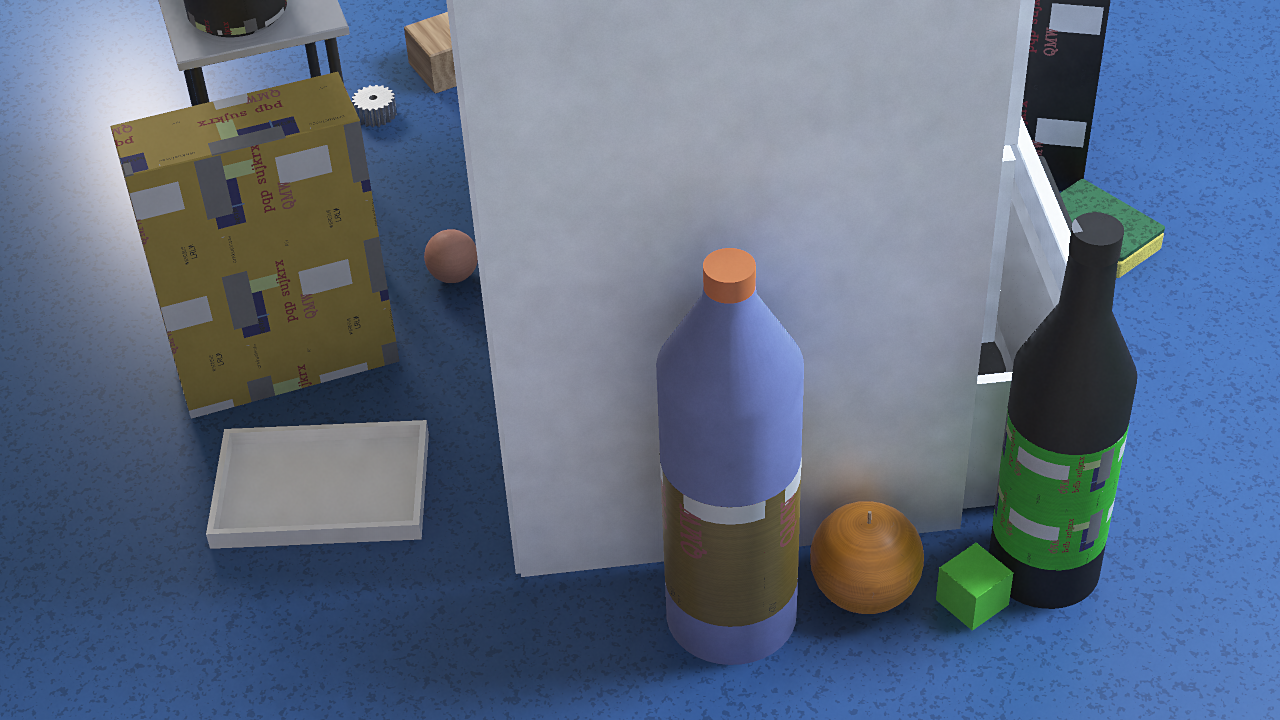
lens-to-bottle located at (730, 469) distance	1.18 meters
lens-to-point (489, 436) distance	1.47 meters
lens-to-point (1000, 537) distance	1.32 meters
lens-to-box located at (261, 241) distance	1.41 meters
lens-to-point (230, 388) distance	1.49 meters
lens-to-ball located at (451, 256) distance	1.57 meters
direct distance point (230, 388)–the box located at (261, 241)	0.14 meters
